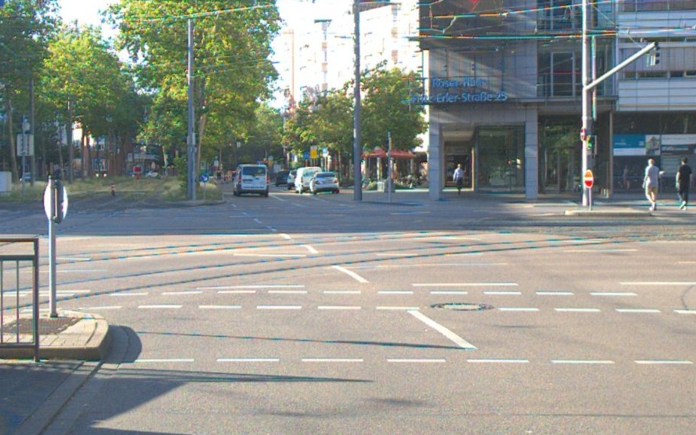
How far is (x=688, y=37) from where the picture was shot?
60354mm

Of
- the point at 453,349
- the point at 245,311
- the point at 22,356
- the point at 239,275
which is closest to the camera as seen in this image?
the point at 22,356

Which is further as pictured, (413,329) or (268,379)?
(413,329)

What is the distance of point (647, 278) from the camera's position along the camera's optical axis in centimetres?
1775

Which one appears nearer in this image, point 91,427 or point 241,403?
point 91,427

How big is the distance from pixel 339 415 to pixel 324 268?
12.1 metres

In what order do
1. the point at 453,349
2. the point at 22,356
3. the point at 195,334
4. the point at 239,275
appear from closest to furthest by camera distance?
the point at 22,356 < the point at 453,349 < the point at 195,334 < the point at 239,275

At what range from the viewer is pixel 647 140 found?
62859 millimetres

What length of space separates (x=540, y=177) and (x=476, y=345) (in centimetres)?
6268

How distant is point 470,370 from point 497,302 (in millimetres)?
5240

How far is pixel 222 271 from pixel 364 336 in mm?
7979

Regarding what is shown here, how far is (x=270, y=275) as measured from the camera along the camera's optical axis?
18612 mm

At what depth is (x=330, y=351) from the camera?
10563 millimetres

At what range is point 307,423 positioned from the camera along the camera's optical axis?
769cm

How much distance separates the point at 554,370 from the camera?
379 inches

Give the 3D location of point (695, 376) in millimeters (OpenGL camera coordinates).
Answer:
(2713, -1182, -9577)

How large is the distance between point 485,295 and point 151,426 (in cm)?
864

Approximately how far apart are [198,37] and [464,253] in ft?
178

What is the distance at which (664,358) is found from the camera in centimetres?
1042

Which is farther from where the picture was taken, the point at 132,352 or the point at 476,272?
the point at 476,272

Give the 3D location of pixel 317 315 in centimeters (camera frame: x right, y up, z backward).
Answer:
(-34, -102, -1323)

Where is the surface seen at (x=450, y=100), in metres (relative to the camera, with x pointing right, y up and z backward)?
(5.33, 5.82, -63.06)

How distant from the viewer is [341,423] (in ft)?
24.9
